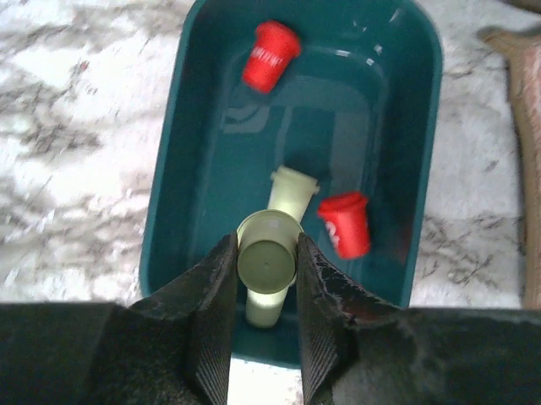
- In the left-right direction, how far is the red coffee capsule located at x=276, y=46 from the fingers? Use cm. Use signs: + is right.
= 0.9
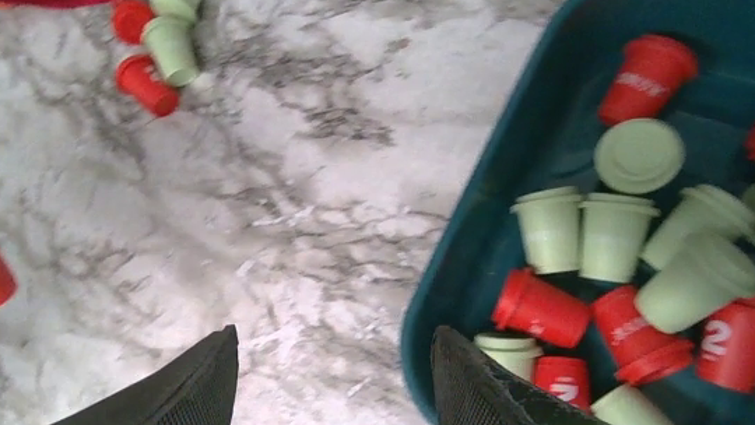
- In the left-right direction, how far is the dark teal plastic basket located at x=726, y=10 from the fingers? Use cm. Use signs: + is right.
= 18.4
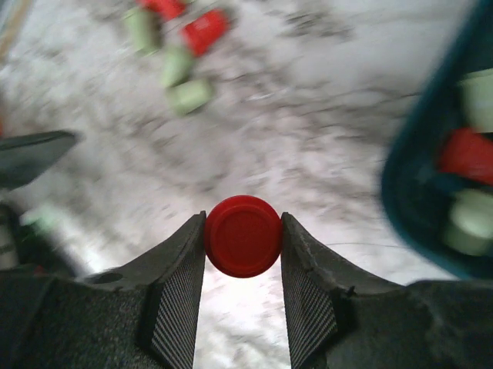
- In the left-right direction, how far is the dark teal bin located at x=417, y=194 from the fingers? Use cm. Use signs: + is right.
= 14.4
